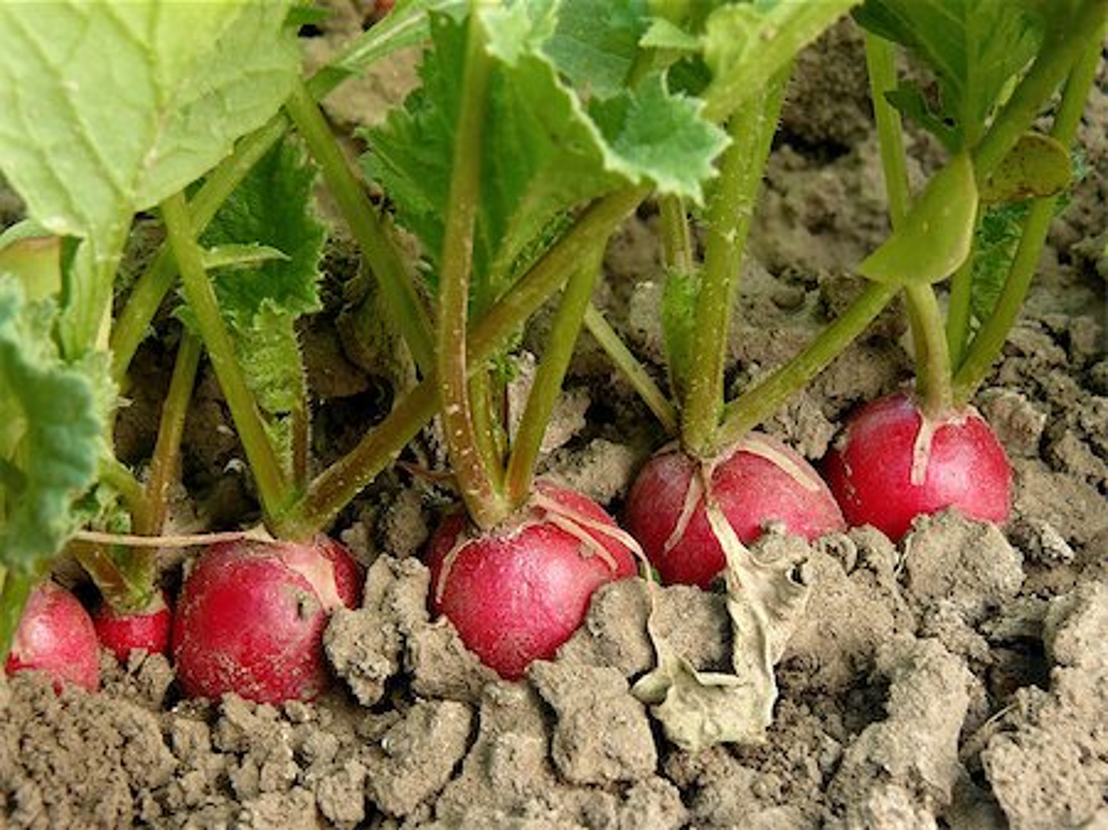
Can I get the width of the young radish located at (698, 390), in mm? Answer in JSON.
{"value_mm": 29}
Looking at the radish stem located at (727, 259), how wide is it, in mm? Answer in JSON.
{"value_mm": 5}
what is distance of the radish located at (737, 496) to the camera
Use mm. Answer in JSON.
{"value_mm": 385}
